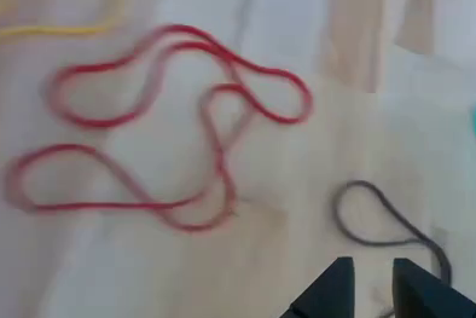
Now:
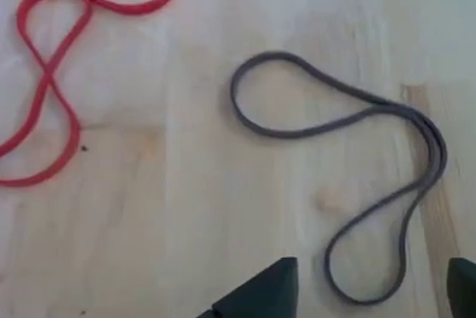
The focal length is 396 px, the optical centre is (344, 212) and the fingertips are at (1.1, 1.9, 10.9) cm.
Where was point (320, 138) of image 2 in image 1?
[382, 249]
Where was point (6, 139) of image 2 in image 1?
[189, 195]
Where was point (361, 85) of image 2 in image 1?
[412, 221]
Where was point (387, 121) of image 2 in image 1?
[422, 249]
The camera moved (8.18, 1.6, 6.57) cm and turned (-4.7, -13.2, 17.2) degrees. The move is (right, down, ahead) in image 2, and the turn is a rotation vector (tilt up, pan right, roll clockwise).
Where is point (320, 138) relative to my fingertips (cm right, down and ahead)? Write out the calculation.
Same point in image 1: (382, 249)
Lens distortion: small
Without the rotation = (382, 249) rotated by (4.7, 13.2, -17.2) degrees = (481, 190)
Shift in x = 481 - 320 = 161 px
Pixels from centre = 481 - 344 = 137 px
Depth = (focal length * move right - pixels from centre * move ahead) / shift = (396 * 8.18 - 137 * 6.57) / 161 = (3239.28 - 900.09) / 161 = 2339.19 / 161 = 14.5 cm
Right of the camera = (x - centre x) * depth / focal length = (320 - 344) * 14.5 / 396 = -0.9 cm
Down from the camera = (y - centre y) * depth / focal length = (138 - 212) * 14.5 / 396 = -2.7 cm
From the fingertips = (right, down, depth) - fingertips = (-0.9, -2.7, 14.5) - (1.1, 1.9, 10.9) = (-2.0, -4.6, 3.6) cm
Would closing now pinch that exact spot? no
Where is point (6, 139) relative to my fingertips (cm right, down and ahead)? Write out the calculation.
Same point in image 1: (189, 195)
Lens distortion: small
Without the rotation = (189, 195) rotated by (4.7, 13.2, -17.2) degrees = (283, 196)
Shift in x = 283 - 6 = 277 px
Pixels from centre = 283 - 344 = -61 px
Depth = (focal length * move right - pixels from centre * move ahead) / shift = (396 * 8.18 - (-61) * 6.57) / 277 = (3239.28 - (-400.77)) / 277 = 3640.05 / 277 = 13.1 cm
Right of the camera ≈ -11.4 cm
Down from the camera ≈ -2.4 cm
From the fingertips = (right, down, depth) - fingertips = (-11.4, -2.4, 13.1) - (1.1, 1.9, 10.9) = (-12.5, -4.3, 2.2) cm
Would closing now pinch that exact spot? no
